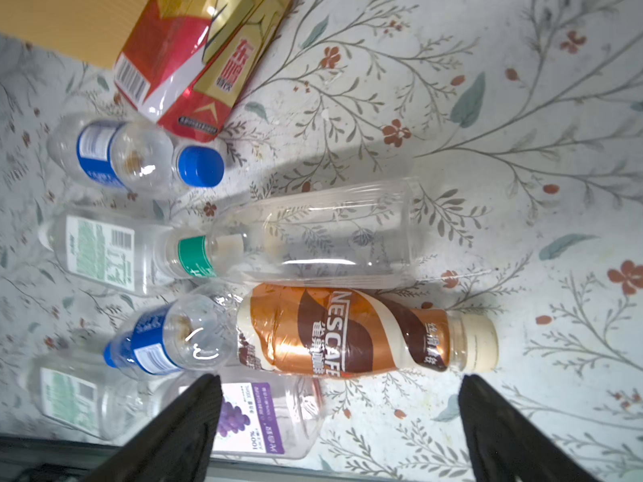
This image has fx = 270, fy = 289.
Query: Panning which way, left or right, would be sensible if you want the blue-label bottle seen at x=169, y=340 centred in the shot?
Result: Left.
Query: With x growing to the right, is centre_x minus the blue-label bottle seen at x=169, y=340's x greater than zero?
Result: Yes.
